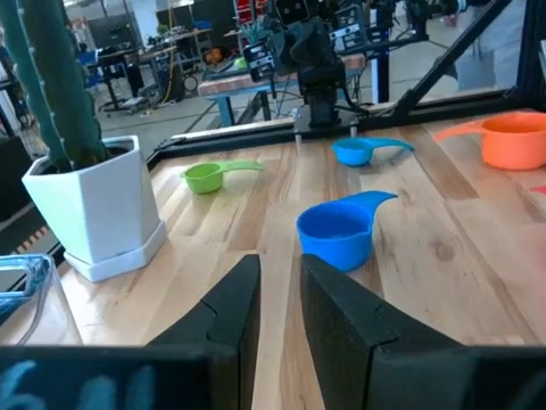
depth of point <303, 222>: 395 mm
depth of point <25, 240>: 2665 mm
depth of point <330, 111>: 730 mm
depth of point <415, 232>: 415 mm
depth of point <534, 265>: 341 mm
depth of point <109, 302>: 394 mm
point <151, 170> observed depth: 772 mm
